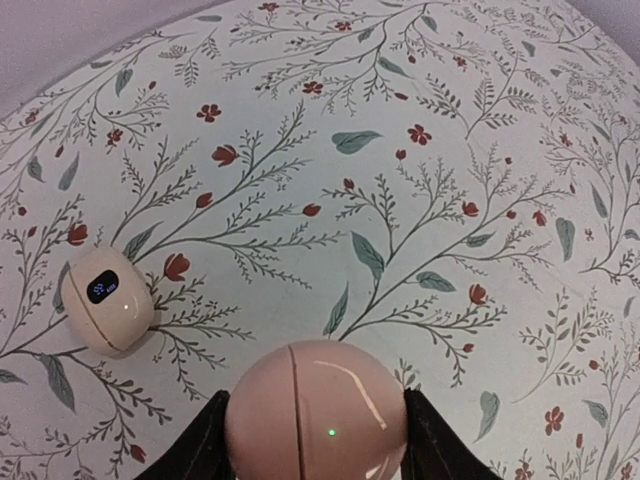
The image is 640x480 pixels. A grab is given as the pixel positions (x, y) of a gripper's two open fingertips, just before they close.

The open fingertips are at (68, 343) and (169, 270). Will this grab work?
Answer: Yes

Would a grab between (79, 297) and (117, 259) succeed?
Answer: No

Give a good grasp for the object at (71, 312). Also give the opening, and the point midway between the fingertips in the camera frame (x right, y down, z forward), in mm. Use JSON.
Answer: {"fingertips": [[72, 341], [160, 264]], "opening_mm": 68, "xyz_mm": [-107, 36, 155]}

